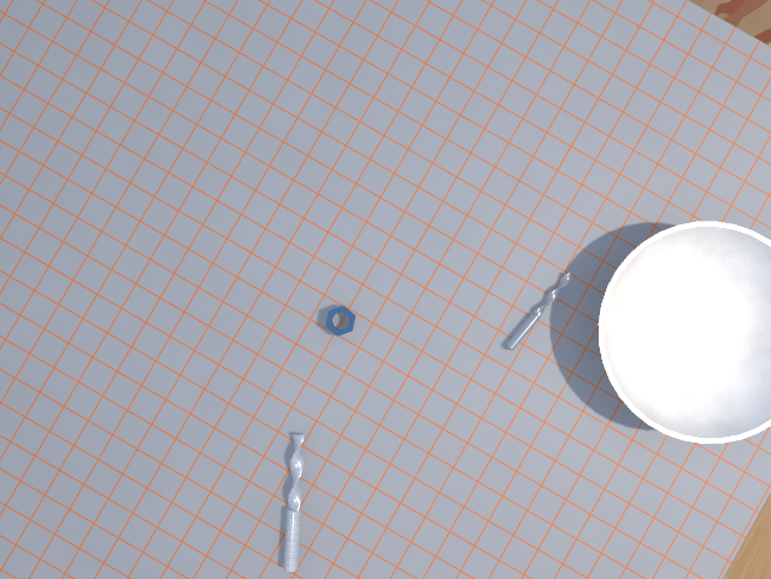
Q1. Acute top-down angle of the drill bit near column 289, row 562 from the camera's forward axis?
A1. 1°.

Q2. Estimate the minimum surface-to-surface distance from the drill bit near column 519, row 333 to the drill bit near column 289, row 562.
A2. 13.2 centimetres.

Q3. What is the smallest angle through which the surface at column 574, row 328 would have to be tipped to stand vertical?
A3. 90°.

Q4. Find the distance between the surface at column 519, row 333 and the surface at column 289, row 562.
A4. 19.1 centimetres.

